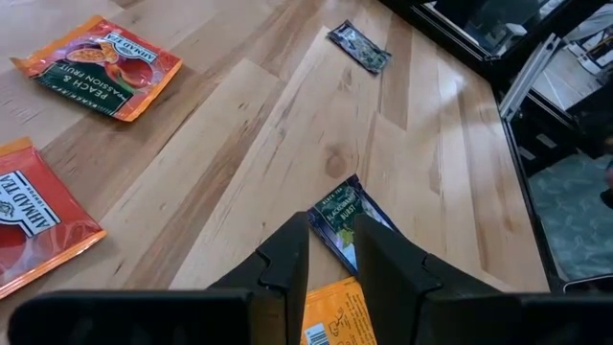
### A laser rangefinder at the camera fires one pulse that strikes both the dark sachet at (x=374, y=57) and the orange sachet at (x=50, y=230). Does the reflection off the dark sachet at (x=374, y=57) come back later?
yes

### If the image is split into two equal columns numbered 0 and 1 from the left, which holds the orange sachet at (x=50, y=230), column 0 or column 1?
column 0

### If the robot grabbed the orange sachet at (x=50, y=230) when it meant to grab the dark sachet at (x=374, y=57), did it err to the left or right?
left

